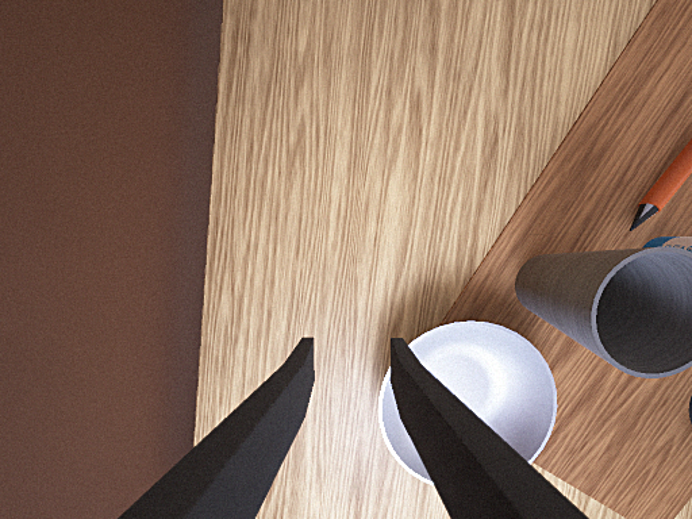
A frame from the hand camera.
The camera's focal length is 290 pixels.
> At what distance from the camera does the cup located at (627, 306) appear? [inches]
approximately 9.0 in
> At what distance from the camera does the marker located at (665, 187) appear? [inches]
approximately 10.1 in
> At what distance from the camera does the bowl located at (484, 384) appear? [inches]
approximately 11.1 in
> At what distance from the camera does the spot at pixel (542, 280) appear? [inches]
approximately 9.2 in
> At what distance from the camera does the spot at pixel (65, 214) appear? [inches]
approximately 6.3 in
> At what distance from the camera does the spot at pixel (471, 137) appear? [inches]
approximately 10.5 in
